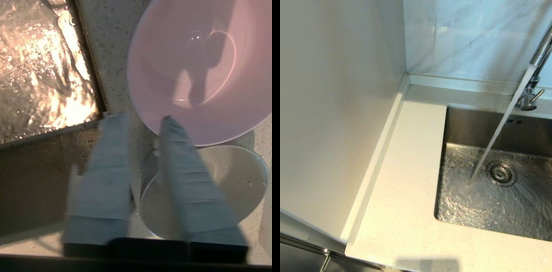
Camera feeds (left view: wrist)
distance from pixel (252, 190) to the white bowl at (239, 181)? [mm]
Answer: 15 mm
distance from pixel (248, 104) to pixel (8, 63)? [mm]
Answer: 361 mm
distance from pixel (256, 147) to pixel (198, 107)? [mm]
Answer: 91 mm
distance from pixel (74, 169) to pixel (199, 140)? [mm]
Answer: 238 mm
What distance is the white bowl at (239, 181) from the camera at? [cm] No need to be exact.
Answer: 26 cm
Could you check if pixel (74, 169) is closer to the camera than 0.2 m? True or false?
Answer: false
